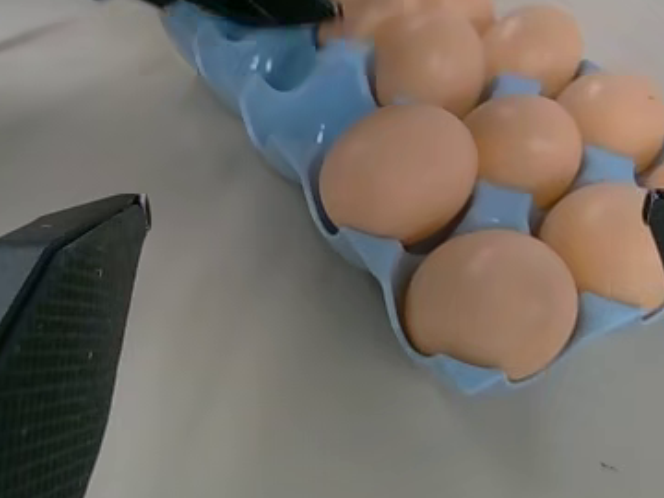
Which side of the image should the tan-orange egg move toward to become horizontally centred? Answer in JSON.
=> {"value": "left"}
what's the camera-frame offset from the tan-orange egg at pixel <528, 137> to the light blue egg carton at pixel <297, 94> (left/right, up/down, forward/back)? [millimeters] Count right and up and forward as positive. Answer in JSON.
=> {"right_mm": -73, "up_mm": 14, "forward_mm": 9}
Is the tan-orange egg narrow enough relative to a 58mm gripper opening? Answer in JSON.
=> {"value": true}
